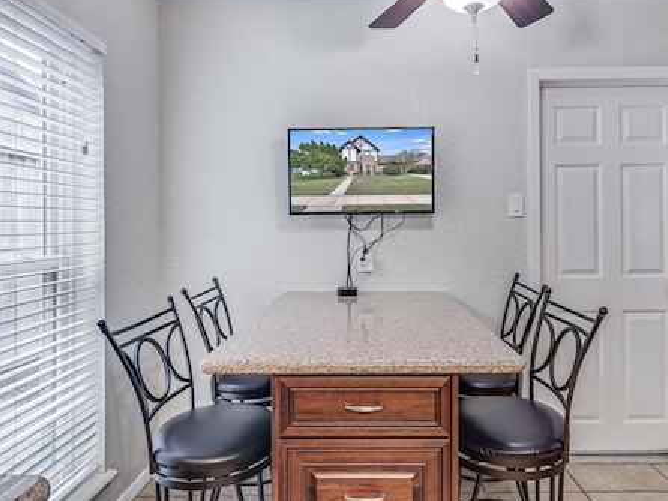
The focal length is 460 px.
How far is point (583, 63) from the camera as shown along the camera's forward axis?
2272 millimetres

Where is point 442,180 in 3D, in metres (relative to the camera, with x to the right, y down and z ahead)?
(0.57, -0.37, 2.38)

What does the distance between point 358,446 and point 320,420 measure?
121 millimetres

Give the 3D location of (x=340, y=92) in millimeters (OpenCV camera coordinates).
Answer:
(37, -841, 2413)

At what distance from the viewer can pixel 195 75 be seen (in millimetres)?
2477

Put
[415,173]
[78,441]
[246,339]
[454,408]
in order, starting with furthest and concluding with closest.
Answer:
[415,173] → [78,441] → [246,339] → [454,408]

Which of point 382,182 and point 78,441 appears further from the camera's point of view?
point 382,182

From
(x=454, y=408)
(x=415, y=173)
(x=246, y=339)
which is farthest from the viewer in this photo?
(x=415, y=173)

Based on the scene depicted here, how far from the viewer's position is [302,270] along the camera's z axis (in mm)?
2487

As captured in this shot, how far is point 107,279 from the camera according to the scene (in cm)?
205

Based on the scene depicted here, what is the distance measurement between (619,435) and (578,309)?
71cm

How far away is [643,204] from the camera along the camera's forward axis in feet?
7.65

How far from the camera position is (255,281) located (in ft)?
8.23

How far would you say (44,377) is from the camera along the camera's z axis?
1.71m

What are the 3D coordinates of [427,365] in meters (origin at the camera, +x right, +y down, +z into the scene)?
(0.25, 0.30, 1.21)

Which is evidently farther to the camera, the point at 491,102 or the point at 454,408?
the point at 491,102

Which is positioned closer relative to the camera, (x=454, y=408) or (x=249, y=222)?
(x=454, y=408)

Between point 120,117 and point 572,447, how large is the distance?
279 cm

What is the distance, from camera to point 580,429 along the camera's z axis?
241cm

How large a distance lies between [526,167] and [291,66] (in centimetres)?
135

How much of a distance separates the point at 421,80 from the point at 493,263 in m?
1.04

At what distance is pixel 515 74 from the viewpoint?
2.31 m

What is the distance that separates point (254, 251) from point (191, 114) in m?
0.80
